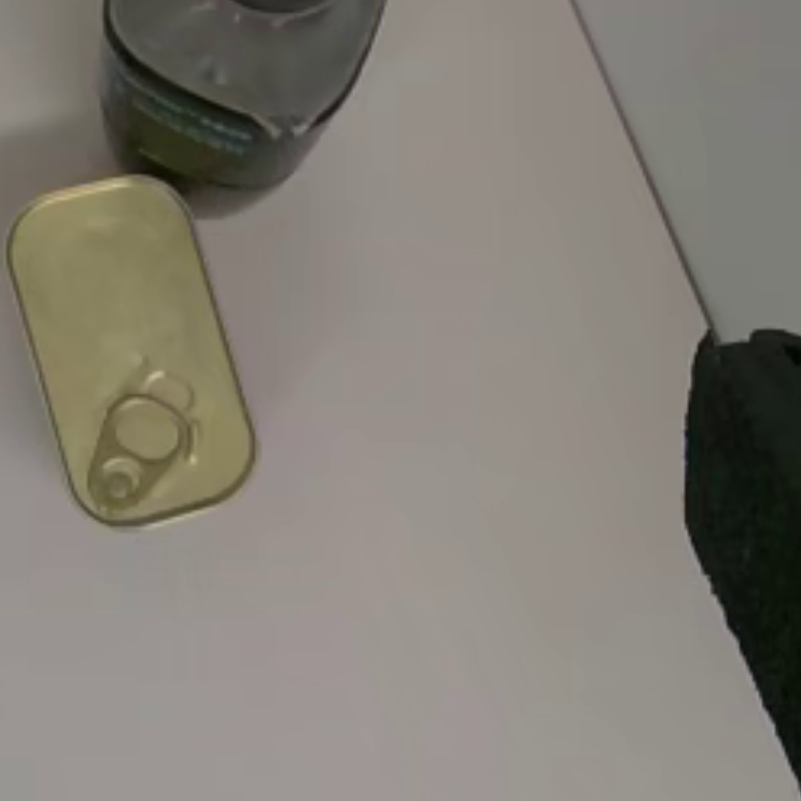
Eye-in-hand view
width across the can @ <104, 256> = 53 mm
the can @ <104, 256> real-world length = 98 mm
